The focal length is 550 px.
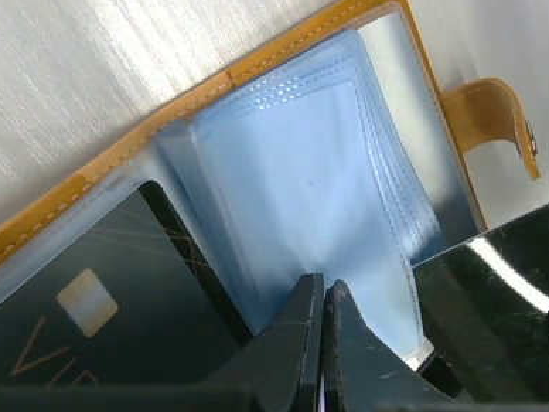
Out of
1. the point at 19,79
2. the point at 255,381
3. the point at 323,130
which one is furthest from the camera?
the point at 323,130

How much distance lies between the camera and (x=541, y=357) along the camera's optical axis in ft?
0.531

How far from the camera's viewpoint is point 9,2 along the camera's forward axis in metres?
0.111

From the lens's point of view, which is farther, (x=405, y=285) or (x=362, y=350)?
(x=405, y=285)

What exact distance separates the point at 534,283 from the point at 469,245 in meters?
0.023

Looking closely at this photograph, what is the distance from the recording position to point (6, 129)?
11.3cm

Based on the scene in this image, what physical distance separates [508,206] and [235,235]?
0.114 metres

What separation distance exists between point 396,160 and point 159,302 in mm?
77

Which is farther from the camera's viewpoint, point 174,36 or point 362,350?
point 174,36

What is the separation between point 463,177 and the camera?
170mm

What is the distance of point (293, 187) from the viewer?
0.467ft

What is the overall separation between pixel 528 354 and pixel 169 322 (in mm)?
109

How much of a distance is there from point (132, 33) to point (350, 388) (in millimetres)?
88

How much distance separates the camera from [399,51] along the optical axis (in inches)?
6.05

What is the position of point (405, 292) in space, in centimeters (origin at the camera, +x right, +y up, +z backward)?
(4.0, -2.6, -16.4)

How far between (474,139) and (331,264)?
6.6cm

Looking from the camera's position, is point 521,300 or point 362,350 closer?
point 362,350

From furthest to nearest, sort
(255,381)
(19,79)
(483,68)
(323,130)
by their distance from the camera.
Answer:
(483,68)
(323,130)
(19,79)
(255,381)

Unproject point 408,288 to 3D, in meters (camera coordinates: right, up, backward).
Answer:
(0.040, -0.025, -0.163)

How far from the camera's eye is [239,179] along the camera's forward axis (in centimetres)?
13.5

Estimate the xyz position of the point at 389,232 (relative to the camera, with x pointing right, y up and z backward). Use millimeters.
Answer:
(34, -8, -158)

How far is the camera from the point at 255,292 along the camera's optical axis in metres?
0.139

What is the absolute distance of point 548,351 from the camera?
0.161m
